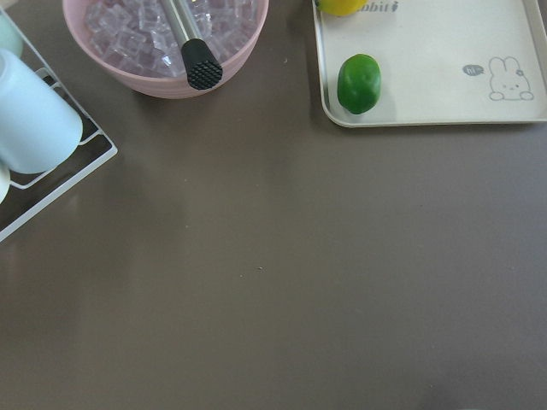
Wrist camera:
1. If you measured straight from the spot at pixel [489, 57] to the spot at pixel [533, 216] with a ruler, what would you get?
21.1 cm.
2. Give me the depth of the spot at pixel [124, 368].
38.5 cm.
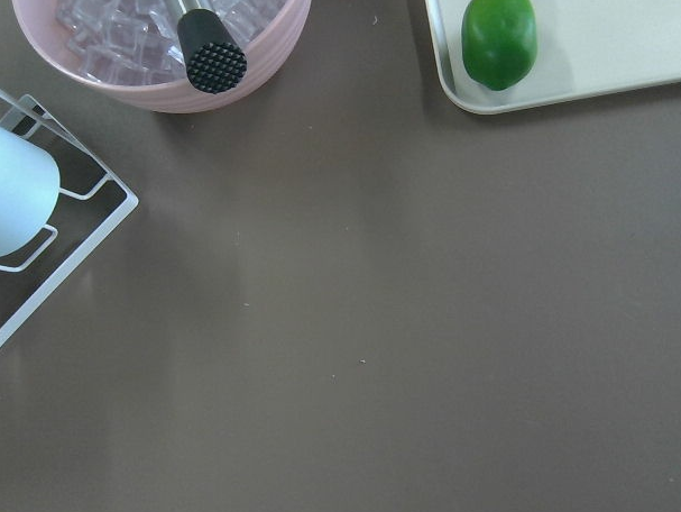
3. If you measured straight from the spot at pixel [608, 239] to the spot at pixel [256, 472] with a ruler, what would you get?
27.8 cm.
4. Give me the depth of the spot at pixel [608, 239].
34.4 cm.
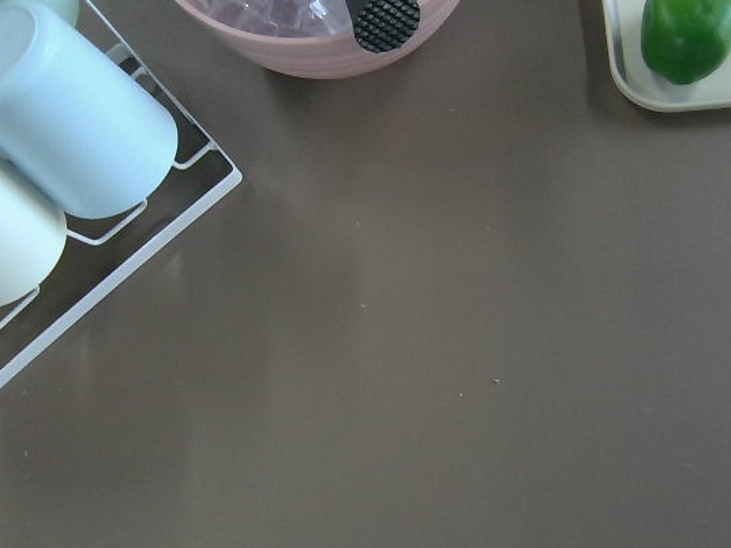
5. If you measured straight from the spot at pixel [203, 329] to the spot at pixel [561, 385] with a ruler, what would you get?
21.4 cm.
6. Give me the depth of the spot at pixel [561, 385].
35.4 cm.
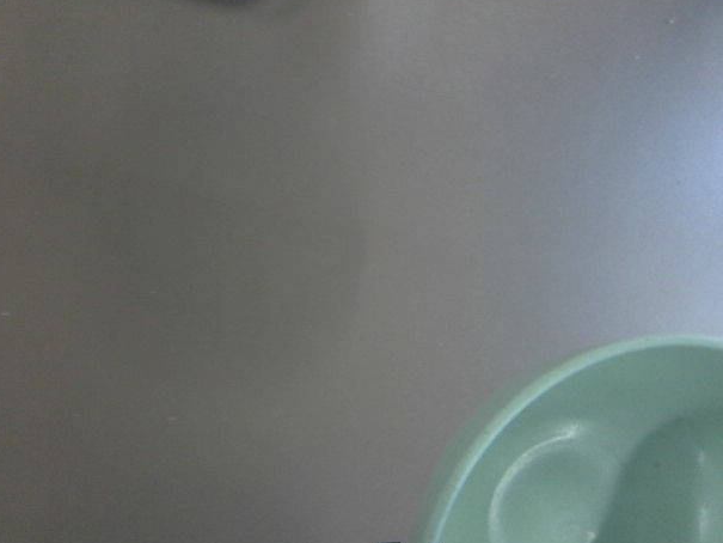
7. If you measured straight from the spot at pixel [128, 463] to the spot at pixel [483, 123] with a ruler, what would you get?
26.4 cm.
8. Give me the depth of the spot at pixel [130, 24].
26.6 cm.
